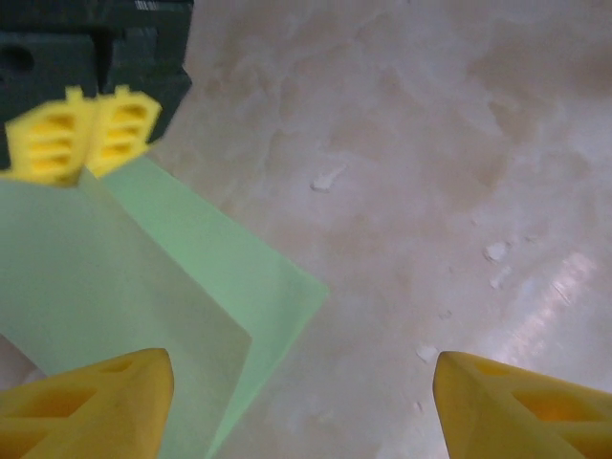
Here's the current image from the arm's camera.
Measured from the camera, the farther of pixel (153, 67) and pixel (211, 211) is pixel (211, 211).
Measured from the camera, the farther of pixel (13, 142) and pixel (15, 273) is pixel (15, 273).
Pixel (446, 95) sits 15.5 centimeters from the camera.
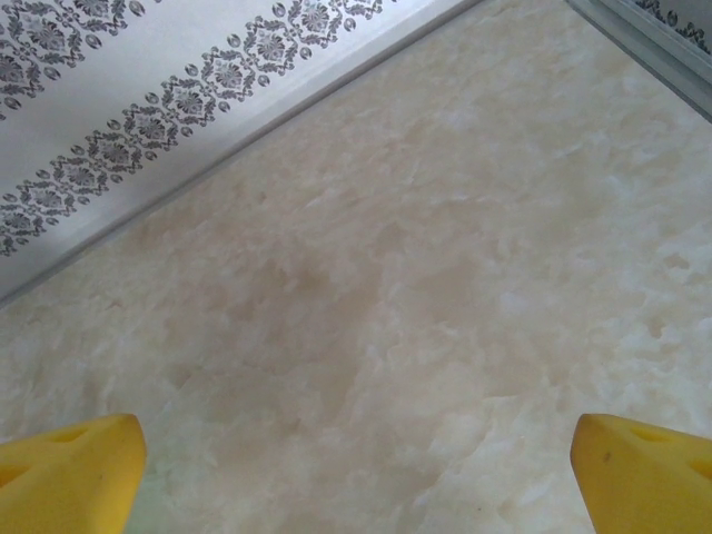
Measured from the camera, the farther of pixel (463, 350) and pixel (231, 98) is pixel (231, 98).
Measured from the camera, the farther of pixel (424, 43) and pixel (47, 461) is pixel (424, 43).
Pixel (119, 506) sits 8.5 centimeters from the camera.
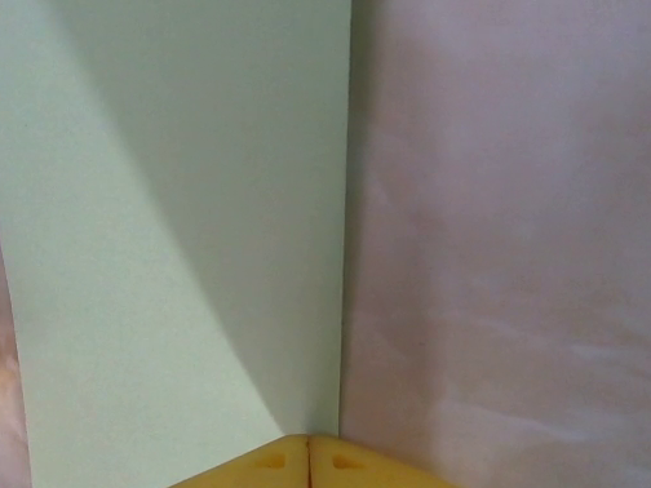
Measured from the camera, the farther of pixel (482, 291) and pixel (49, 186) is pixel (49, 186).
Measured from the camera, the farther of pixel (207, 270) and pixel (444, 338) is pixel (207, 270).
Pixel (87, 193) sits 10.9 centimeters from the camera.
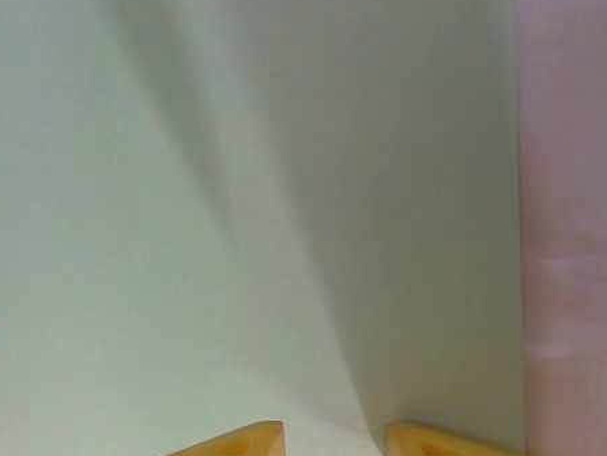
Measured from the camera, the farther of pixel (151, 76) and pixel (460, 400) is pixel (151, 76).
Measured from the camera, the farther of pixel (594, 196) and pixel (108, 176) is pixel (108, 176).
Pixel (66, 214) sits 14.2 centimeters from the camera.
